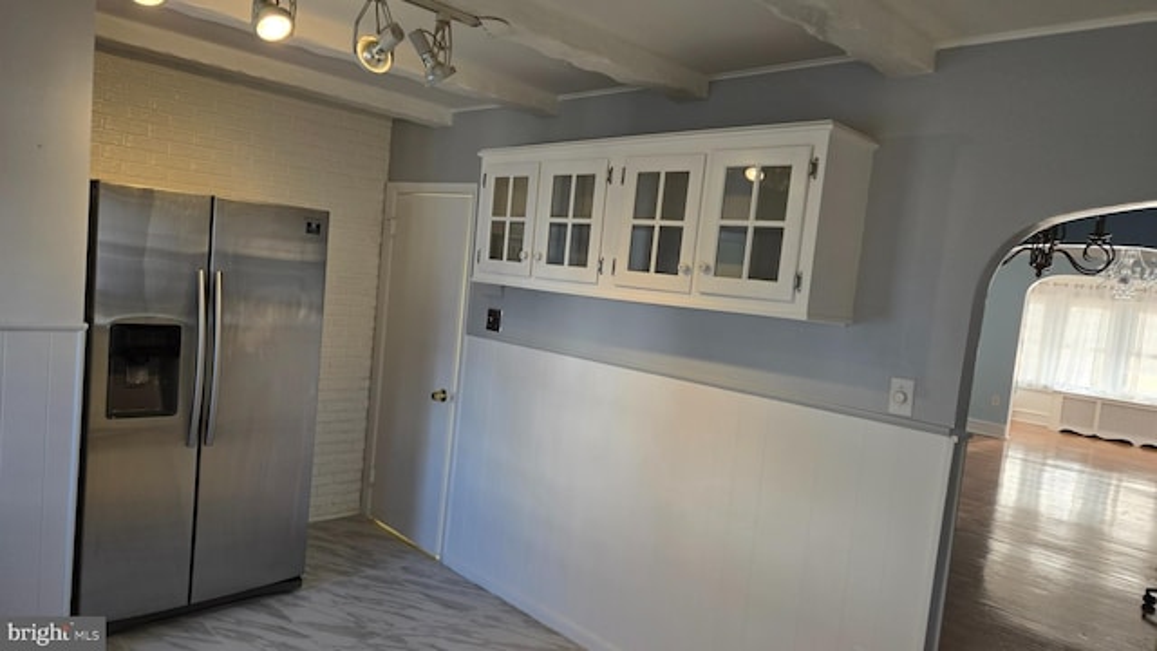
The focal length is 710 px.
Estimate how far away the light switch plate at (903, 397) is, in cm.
225.0
